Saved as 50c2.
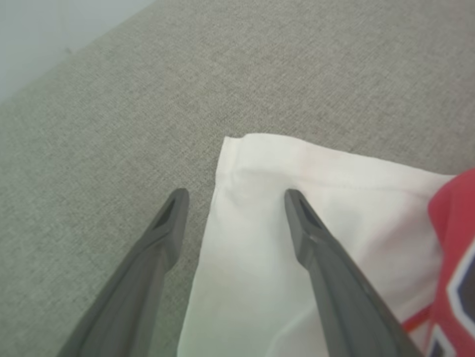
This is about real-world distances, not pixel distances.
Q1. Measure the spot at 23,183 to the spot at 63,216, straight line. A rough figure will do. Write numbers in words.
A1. Three centimetres.

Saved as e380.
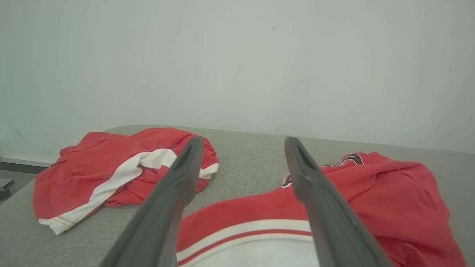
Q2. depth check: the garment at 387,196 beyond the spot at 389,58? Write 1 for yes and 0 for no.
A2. 0

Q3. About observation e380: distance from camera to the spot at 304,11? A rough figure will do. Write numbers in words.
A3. Fifty-four centimetres.

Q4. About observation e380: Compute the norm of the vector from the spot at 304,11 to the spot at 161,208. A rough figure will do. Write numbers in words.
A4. Sixty-three centimetres.

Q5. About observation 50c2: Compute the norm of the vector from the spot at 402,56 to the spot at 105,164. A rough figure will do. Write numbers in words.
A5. Twenty centimetres.

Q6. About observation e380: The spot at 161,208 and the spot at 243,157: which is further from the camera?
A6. The spot at 243,157.

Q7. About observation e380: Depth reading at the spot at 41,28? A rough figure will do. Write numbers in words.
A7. Fifty-six centimetres.

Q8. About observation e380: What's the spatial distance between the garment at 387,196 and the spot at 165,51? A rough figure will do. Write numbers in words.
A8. Sixty-one centimetres.

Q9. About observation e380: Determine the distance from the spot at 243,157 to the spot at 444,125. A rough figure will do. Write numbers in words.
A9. Seventy-five centimetres.

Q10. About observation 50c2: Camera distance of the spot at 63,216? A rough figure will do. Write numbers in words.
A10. Ten centimetres.

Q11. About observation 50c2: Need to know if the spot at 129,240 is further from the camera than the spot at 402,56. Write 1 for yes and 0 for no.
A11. 0

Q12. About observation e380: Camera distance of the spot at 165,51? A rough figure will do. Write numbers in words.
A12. Fifty-nine centimetres.

